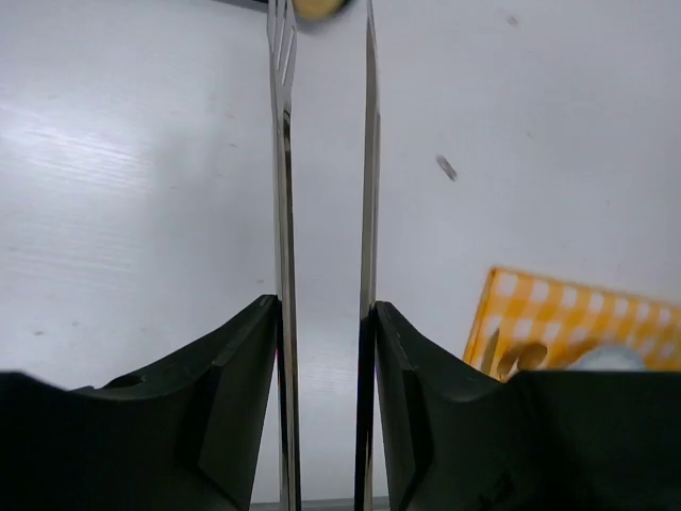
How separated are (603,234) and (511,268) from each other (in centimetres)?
15.7

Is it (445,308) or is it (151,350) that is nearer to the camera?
(151,350)

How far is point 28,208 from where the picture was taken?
306mm

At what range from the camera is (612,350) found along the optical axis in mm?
534

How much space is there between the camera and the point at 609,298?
54.7 centimetres

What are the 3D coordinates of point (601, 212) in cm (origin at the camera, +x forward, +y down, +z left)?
(53.3, -6.1, -33.6)

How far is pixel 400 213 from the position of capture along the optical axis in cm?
42.4

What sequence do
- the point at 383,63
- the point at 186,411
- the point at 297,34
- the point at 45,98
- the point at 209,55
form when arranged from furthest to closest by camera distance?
the point at 383,63, the point at 297,34, the point at 209,55, the point at 45,98, the point at 186,411

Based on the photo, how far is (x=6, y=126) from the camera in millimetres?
292

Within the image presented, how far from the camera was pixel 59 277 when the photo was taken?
32.3 cm

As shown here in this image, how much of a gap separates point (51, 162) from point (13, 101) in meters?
0.04

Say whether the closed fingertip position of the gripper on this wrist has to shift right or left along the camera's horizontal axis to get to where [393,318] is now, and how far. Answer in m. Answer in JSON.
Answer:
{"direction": "right", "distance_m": 0.021}

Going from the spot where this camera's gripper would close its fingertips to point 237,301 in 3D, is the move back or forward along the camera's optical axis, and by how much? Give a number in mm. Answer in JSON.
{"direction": "forward", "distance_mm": 230}

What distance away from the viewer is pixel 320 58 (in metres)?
0.36

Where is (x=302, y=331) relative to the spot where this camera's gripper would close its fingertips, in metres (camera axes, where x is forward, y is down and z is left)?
(0.260, 0.054, 0.031)

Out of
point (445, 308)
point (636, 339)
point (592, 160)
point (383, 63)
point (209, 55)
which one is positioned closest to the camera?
point (209, 55)

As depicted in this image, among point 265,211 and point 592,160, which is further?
point 592,160

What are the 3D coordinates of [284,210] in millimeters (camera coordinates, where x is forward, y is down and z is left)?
(379, -44, 51)

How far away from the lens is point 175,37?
0.32 metres

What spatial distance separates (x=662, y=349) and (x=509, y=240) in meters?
0.35

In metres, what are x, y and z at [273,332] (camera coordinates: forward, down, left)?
(0.141, 0.025, 0.022)

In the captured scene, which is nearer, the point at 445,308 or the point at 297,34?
the point at 297,34

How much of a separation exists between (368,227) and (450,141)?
4.93 inches

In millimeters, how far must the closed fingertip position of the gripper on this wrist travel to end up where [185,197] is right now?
241

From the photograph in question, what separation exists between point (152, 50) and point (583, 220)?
508 millimetres

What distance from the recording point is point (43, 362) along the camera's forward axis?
0.33 meters

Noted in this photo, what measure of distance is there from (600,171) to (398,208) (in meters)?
0.29
